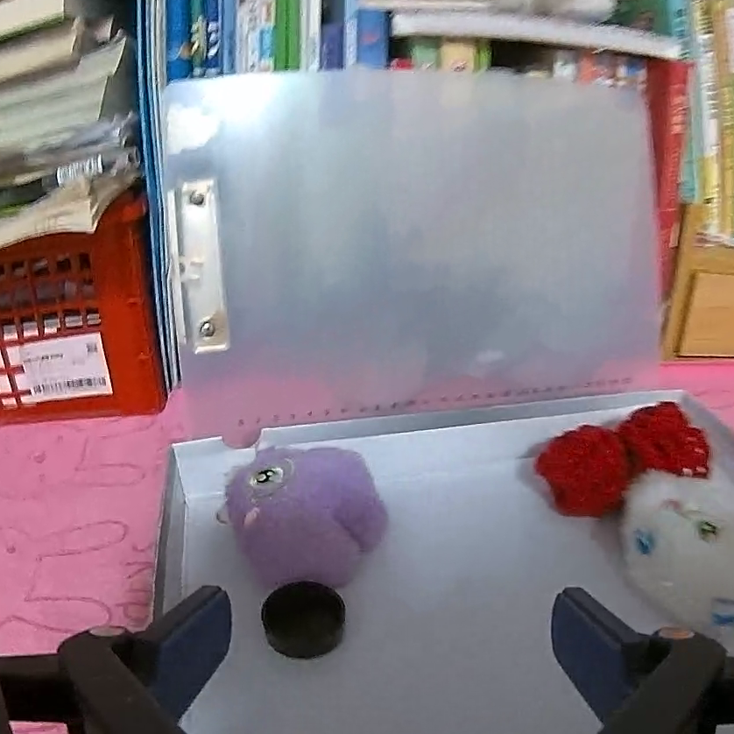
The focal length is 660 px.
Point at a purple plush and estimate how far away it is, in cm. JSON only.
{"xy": [305, 515], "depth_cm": 27.4}
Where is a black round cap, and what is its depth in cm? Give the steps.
Location: (305, 616)
Edges: (261, 620), (345, 620)
Size in the image = 345 - 261 = 84 px
True size: about 3.3 cm
Distance = focal length * true size / size in the image = 660 * 3.3 / 84 = 25.9 cm
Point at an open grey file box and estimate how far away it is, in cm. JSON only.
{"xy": [448, 666], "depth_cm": 24.5}
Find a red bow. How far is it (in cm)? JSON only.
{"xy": [666, 441], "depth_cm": 30.2}
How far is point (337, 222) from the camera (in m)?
0.365
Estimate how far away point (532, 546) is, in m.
0.301
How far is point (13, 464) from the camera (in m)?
0.354
